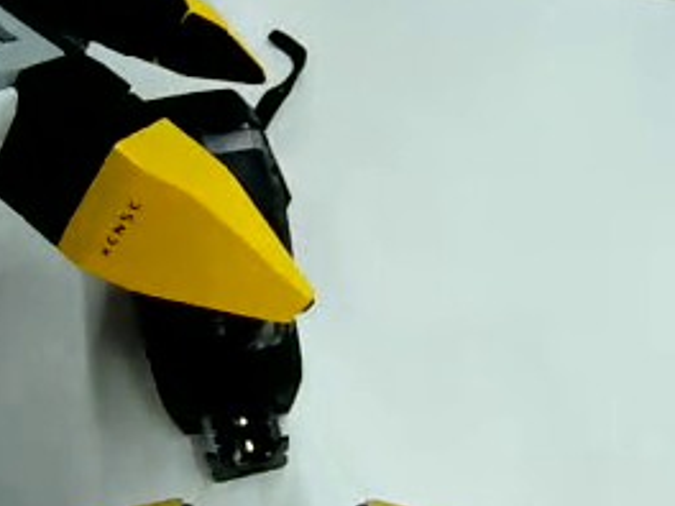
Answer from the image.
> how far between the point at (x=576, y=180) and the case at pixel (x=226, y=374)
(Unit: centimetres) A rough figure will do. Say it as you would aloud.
twenty-two centimetres
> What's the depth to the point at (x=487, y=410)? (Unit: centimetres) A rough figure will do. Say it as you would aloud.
nineteen centimetres
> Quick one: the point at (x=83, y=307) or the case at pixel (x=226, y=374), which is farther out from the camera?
the point at (x=83, y=307)
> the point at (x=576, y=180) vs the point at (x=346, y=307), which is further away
the point at (x=576, y=180)
